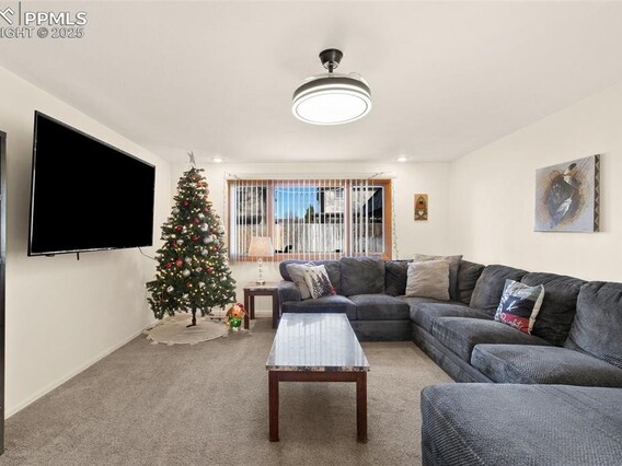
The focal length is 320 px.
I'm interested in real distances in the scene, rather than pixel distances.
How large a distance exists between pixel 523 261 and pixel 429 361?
5.03 ft

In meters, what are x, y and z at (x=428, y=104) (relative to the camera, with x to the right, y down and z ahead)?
(1.03, -1.13, 2.87)

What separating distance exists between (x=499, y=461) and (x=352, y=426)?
1.11 m

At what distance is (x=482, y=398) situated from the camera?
61.5 inches

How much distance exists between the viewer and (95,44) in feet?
6.16

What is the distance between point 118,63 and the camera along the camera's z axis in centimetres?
210

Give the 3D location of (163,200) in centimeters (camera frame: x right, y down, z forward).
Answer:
(-222, -48, 476)

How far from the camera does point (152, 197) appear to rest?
3571mm

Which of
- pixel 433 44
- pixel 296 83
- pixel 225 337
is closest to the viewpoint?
pixel 433 44

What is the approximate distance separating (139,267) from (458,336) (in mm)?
3720

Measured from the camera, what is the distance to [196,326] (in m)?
4.28

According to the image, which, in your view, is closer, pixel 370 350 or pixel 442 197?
pixel 370 350

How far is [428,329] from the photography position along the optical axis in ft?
10.8

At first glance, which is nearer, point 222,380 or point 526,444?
point 526,444

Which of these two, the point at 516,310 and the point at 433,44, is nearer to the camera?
the point at 433,44

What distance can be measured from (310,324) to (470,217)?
3028 millimetres

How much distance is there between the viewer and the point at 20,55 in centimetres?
199

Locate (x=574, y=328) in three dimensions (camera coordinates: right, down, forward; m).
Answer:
(1.94, 0.71, 2.44)

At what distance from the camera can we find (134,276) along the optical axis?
12.9 feet

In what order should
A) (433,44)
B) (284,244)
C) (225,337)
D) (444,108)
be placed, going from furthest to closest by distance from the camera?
(284,244), (225,337), (444,108), (433,44)

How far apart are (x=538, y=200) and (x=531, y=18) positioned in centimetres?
209

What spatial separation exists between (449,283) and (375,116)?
2.31m

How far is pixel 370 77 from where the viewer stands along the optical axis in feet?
7.74
